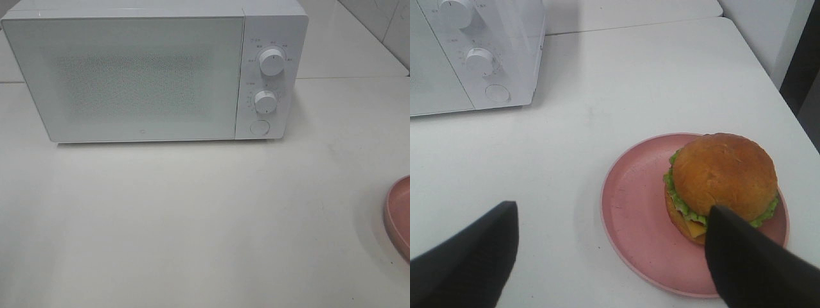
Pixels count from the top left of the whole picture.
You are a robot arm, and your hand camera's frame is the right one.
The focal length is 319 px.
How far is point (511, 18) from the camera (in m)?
0.463
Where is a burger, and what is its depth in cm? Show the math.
Position in the image: (724, 177)
Edges: (666, 201), (774, 168)
Span in pixels = √((774 − 666)² + (201 − 168)²) = 113 px
Actual span ≈ 11.5 cm
Depth = focal length × actual span ÷ span in pixels = 319 × 11.5 ÷ 113 = 32.5 cm
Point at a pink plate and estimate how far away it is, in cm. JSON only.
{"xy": [634, 212], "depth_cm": 38.9}
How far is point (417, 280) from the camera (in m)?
0.066
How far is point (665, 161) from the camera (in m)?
0.436
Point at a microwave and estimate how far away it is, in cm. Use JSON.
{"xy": [475, 52], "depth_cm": 44.0}
